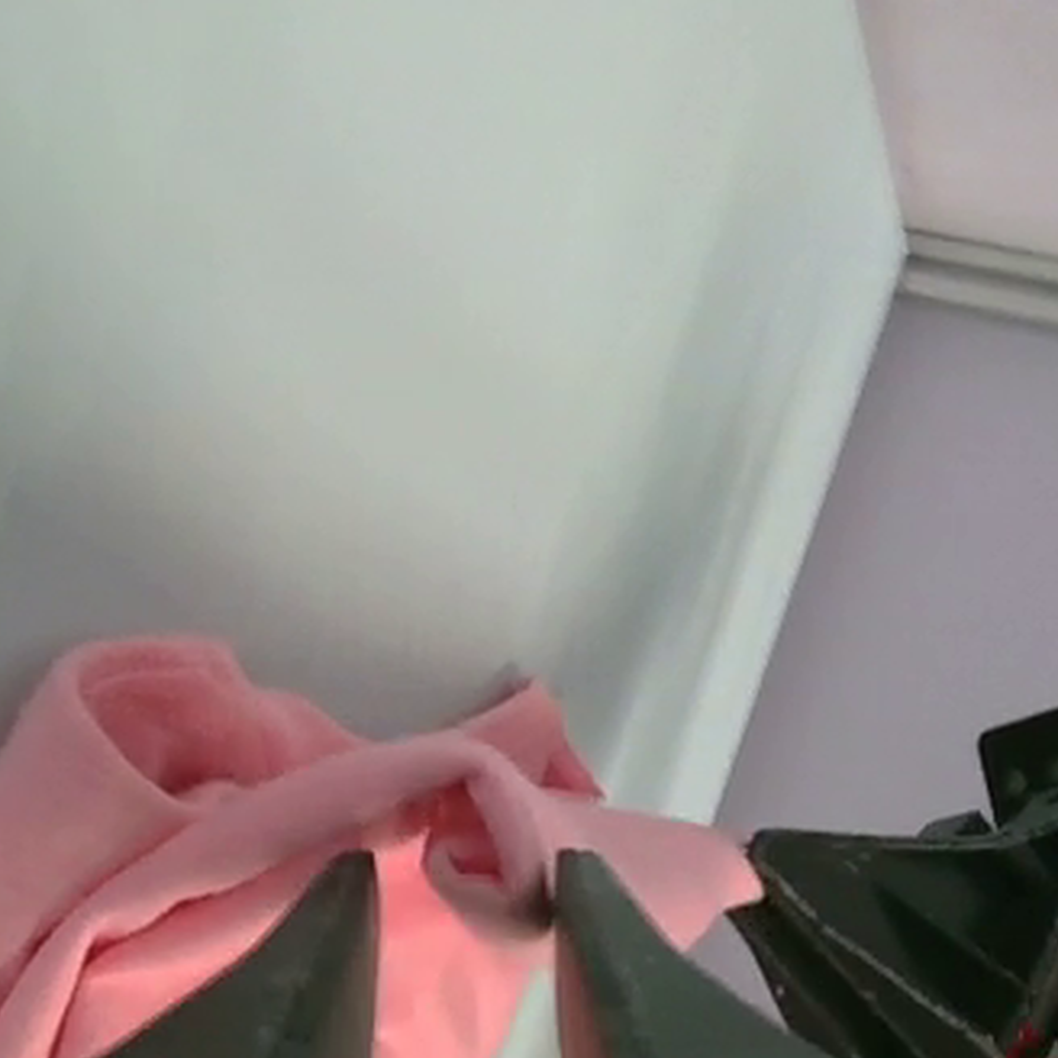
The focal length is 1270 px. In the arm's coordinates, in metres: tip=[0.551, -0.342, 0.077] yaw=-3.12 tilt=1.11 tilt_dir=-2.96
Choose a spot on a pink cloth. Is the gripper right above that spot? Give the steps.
Pink cloth: at (159, 808)
Where the gripper would land: (125, 739)
Error right in the image ≈ -0.005 m (measured in the arm's xy plane; from this camera angle, the point appears right of the landing spot)
Error up in the image ≈ -0.005 m
Image right, in the arm's axes = (cos(yaw), sin(yaw)) = (cos(-3.12), sin(-3.12)) = (-1.000, -0.022)
Image up, in the arm's axes = (-sin(yaw), cos(yaw)) = (0.022, -1.000)
Move = error right * image right + error up * image up = -0.005 * (-1.000, -0.022) + (-0.005) * (0.022, -1.000) = (0.005, 0.005) m
Goal = tip + move = (0.551, -0.342) + (0.005, 0.005) = (0.556, -0.337) m
Length of the move = sqrt(0.005^2 + 0.005^2) = 0.007 m
Lined up (within 0.02 m)? 0.007 < 0.02, so yes
